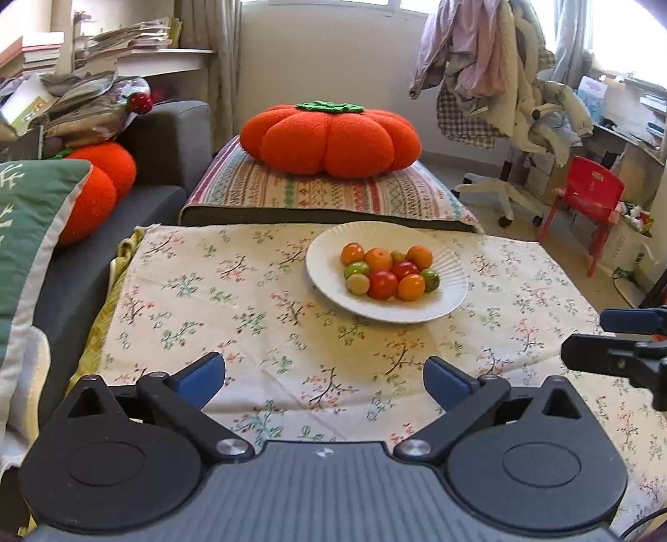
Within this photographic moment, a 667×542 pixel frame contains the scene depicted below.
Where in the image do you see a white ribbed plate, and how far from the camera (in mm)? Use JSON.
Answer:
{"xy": [329, 287], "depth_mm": 357}

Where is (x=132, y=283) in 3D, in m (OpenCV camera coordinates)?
(-0.252, -0.001, 0.353)

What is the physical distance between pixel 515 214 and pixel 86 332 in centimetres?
182.9

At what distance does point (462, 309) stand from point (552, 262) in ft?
1.06

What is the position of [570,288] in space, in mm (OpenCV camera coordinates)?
(473, 7, 459)

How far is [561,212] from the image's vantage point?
5.329 feet

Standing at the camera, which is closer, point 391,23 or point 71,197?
point 71,197

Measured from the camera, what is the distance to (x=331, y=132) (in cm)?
48.1

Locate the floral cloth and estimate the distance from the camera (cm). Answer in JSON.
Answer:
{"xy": [250, 316], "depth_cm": 35.6}

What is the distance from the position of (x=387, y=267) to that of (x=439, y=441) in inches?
13.85

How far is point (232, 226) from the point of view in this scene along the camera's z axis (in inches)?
18.41

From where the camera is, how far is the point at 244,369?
0.30 m

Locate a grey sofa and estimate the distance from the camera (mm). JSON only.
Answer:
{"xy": [167, 138], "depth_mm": 530}

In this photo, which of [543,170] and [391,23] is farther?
[543,170]

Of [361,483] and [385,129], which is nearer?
[361,483]

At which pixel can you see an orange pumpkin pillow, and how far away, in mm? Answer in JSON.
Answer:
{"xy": [329, 138], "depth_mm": 479}

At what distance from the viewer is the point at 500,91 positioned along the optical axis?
0.87 meters

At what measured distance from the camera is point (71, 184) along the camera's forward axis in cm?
26.6

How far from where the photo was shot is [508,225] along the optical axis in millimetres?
1301

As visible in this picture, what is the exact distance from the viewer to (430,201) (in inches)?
21.25

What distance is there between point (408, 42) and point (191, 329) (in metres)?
2.09
